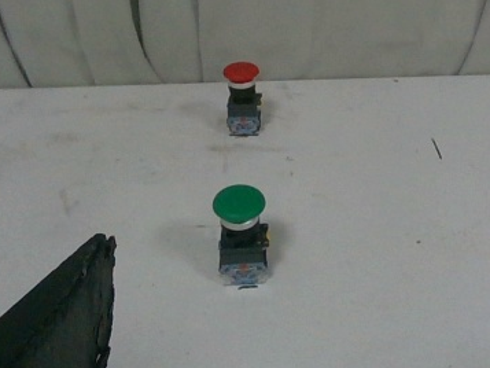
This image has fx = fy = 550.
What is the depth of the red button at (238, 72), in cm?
58.2
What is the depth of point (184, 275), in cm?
44.2
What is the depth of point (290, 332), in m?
0.393
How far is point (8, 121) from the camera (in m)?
0.658
